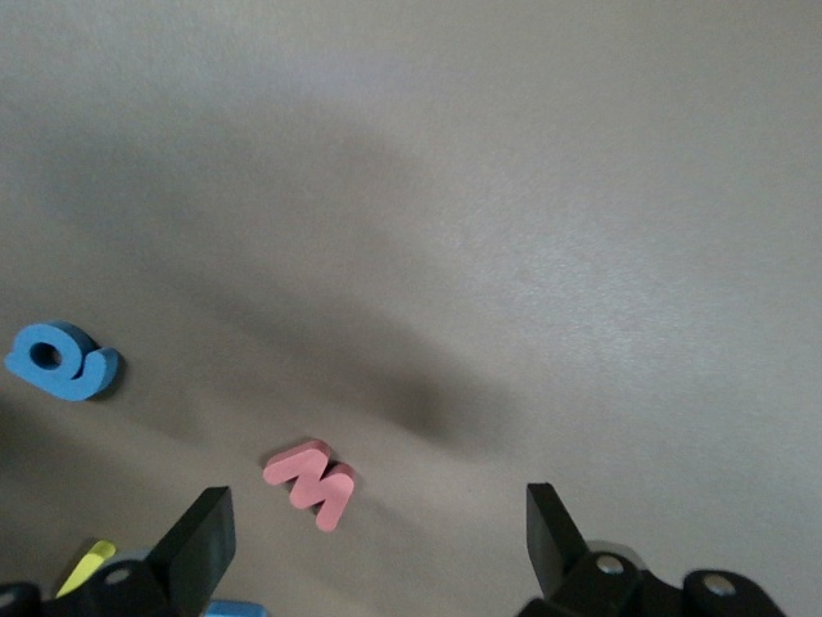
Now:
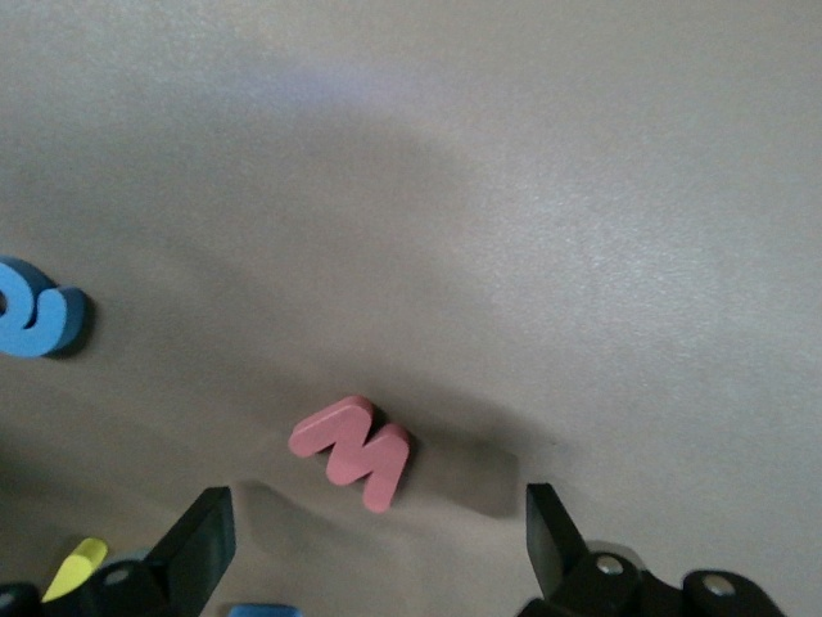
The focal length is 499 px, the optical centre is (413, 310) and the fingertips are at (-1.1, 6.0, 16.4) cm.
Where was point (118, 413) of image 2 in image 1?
[135, 445]
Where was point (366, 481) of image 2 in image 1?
[320, 507]
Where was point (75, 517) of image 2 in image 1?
[93, 524]
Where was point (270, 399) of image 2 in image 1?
[252, 438]
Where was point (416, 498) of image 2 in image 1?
[358, 521]
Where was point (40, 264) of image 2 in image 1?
[86, 328]
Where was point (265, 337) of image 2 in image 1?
[253, 391]
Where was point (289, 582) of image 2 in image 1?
[257, 585]
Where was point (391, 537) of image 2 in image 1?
[337, 551]
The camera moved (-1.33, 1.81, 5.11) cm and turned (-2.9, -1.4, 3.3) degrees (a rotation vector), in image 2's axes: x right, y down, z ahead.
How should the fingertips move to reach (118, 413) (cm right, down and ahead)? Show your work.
In image 1: (135, 445)
Lens distortion: small
Corrected for the turn = (135, 445) rotated by (2.9, 1.4, -3.3) degrees = (161, 432)
Disparity in x = 161 - 118 = 43 px
Pixels from centre = 161 - 413 = -252 px
Depth = (focal length · move right - pixels from centre · move ahead) / disparity = (499 · (-1.33) - (-252) · 5.11) / 43 = (-663.67 - (-1287.72)) / 43 = 624.05 / 43 = 14.5 cm
Right of the camera = (x - centre x) · depth / focal length = (118 - 413) · 14.5 / 499 = -8.6 cm
Down from the camera = (y - centre y) · depth / focal length = (413 - 310) · 14.5 / 499 = 3.0 cm
From the fingertips = (right, down, depth) - fingertips = (-8.6, 3.0, 14.5) - (-1.1, 6.0, 16.4) = (-7.5, -3.0, -1.9) cm
Between the fingers? no
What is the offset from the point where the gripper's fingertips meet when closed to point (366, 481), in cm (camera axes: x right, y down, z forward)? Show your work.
In image 1: (320, 507)
Lens distortion: small, but the parallax is too slight for a reliable depth
Depth ≈ 14.6 cm
Right of the camera = (x - centre x) · depth / focal length = (366 - 413) · 14.6 / 499 = -1.4 cm
Down from the camera = (y - centre y) · depth / focal length = (481 - 310) · 14.6 / 499 = 5.0 cm
From the fingertips = (right, down, depth) - fingertips = (-1.4, 5.0, 14.6) - (-1.1, 6.0, 16.4) = (-0.3, -1.0, -1.8) cm
Between the fingers? maybe
